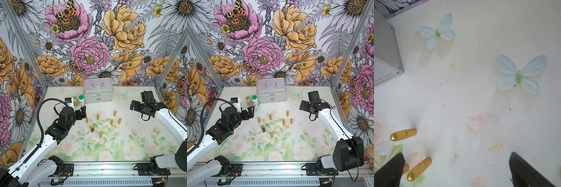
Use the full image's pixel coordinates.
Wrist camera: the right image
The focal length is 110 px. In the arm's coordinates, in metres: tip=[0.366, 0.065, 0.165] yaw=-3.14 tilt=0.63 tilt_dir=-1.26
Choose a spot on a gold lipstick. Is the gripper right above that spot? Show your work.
Gold lipstick: pixel (419, 168)
Going straight down, the gripper lands at: (471, 129)
Offset right in the image ≈ -0.099 m
Offset up in the image ≈ -0.068 m
Image right, in the arm's axes = (cos(yaw), sin(yaw)) = (cos(-3.14), sin(-3.14)) = (-1.000, -0.002)
Image up, in the arm's axes = (-sin(yaw), cos(yaw)) = (0.002, -1.000)
Move = offset right × image right + offset up × image up = -0.099 × (-1.000, -0.002) + (-0.068) × (0.002, -1.000) = (0.099, 0.068) m
Target = tip + move = (0.366, 0.065) + (0.099, 0.068) = (0.465, 0.133) m
Distance to move = √(0.099² + 0.068²) = 0.120 m
Lined up (within 0.02 m)? 0.120 ≥ 0.02, so no
